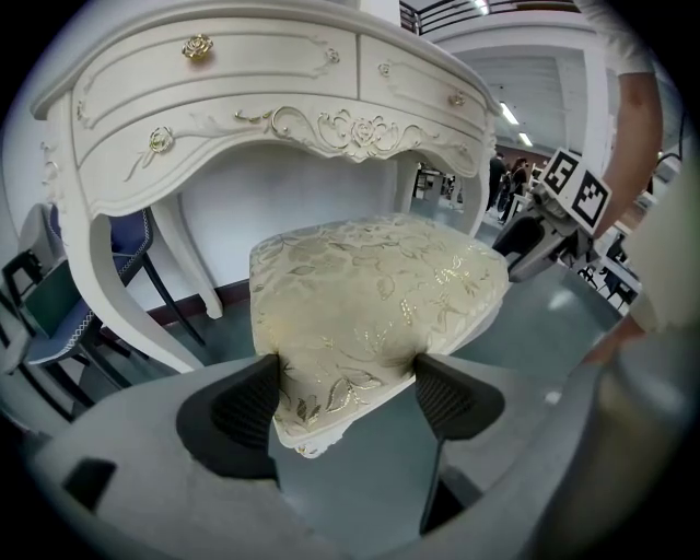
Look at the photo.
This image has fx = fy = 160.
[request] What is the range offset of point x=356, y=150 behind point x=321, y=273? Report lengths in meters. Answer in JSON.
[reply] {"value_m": 0.090}
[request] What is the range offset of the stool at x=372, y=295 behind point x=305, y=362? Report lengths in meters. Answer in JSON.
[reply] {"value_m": 0.021}
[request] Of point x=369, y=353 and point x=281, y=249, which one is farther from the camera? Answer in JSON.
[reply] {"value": "point x=281, y=249"}
